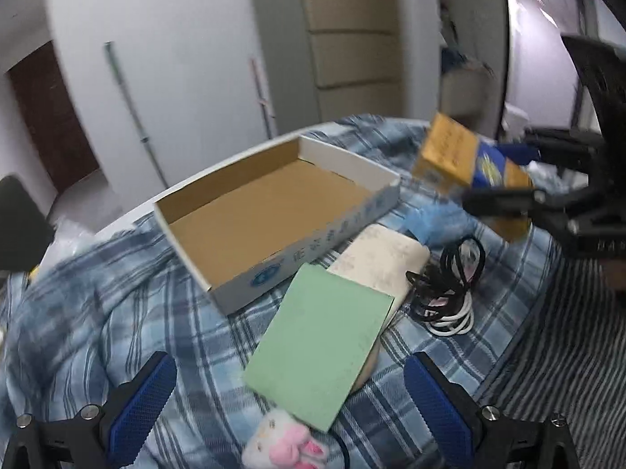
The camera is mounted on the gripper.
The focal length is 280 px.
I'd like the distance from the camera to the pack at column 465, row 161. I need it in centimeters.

13.3 centimeters.

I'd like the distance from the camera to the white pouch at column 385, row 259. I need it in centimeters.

24.1 centimeters.

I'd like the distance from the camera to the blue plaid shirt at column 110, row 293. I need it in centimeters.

24.6 centimeters.

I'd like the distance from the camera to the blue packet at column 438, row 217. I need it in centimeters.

24.1 centimeters.

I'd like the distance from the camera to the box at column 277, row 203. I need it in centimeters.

33.3 centimeters.

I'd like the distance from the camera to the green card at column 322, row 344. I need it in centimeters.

17.1 centimeters.

